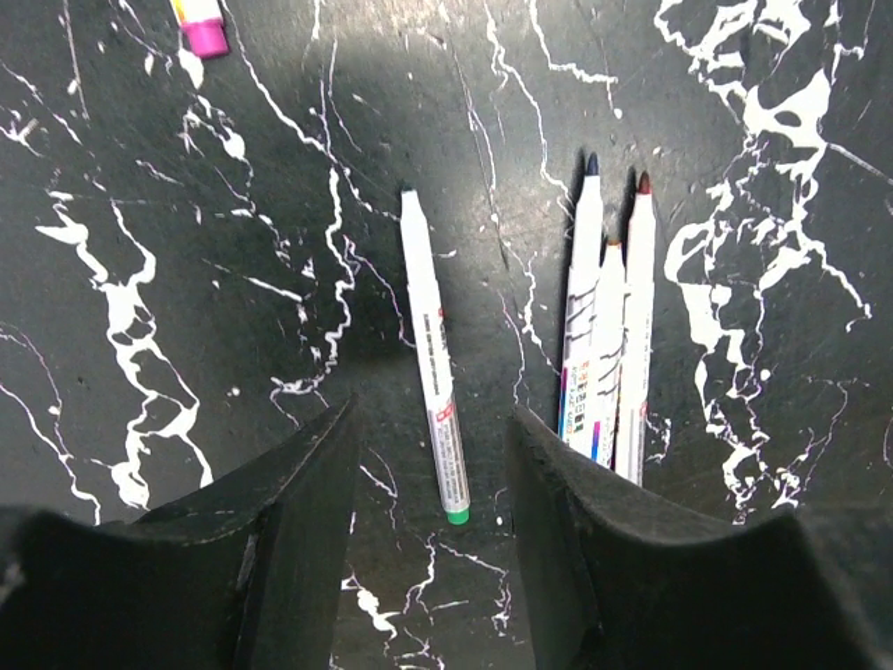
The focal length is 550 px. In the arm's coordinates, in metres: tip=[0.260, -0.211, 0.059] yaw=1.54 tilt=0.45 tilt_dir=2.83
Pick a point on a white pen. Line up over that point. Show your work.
White pen: pixel (426, 307)
Going straight down, the gripper lands at: (417, 350)
Gap right in the image ≈ 0.003 m
Gap up in the image ≈ 0.014 m
Image right, in the arm's axes = (cos(yaw), sin(yaw)) = (cos(1.54), sin(1.54)) = (0.031, 1.000)
Image up, in the arm's axes = (-sin(yaw), cos(yaw)) = (-1.000, 0.031)
Move = gap right × image right + gap up × image up = 0.003 × (0.031, 1.000) + 0.014 × (-1.000, 0.031) = (-0.014, 0.003) m
Goal = tip + move = (0.260, -0.211) + (-0.014, 0.003) = (0.246, -0.208) m
Length of the move = √((-0.014)² + 0.003²) = 0.014 m
Lined up before the move (within 0.02 m)? 0.014 < 0.02, so yes
